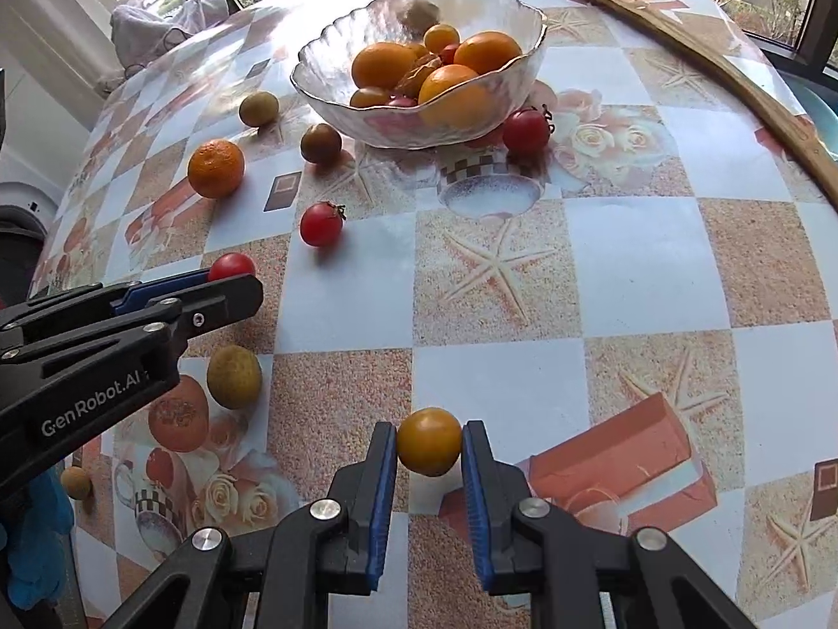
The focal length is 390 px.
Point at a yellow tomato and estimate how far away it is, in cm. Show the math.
Location: (429, 440)
Edges: (429, 407), (429, 476)
Span in pixels = 476 - 407 = 69 px
True span ~ 2.1 cm
Depth = focal length * true span / span in pixels = 390 * 2.1 / 69 = 11.9 cm
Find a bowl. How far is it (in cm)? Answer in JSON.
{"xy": [526, 22], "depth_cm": 14.5}
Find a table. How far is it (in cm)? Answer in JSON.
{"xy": [628, 258], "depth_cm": 14.2}
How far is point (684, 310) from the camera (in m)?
0.130
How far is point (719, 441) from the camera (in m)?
0.113
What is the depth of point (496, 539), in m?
0.069
